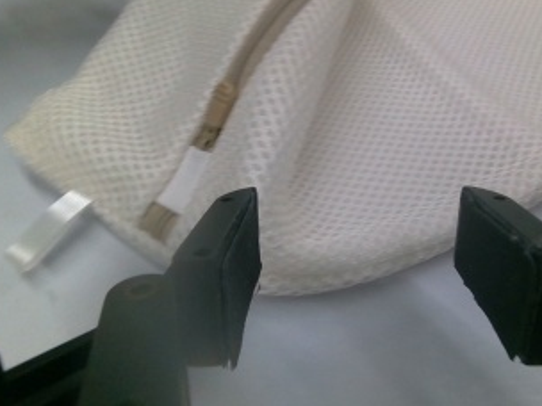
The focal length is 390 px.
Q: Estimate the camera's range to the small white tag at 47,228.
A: approximately 0.155m
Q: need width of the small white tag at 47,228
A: approximately 0.014m
